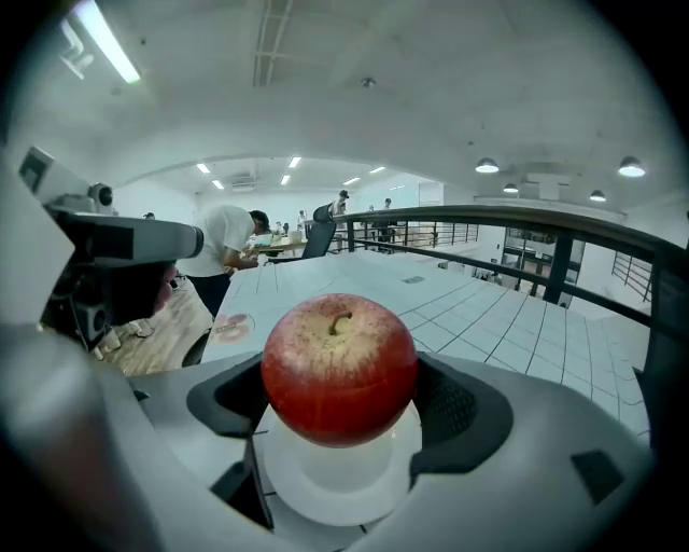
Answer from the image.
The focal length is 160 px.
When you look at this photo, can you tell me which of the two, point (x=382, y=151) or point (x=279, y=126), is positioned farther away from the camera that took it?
point (x=382, y=151)
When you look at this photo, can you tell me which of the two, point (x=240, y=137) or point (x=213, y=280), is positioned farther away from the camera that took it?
point (x=240, y=137)
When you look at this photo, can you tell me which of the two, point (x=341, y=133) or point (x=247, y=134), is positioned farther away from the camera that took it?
point (x=341, y=133)
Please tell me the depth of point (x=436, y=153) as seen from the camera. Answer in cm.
318 centimetres
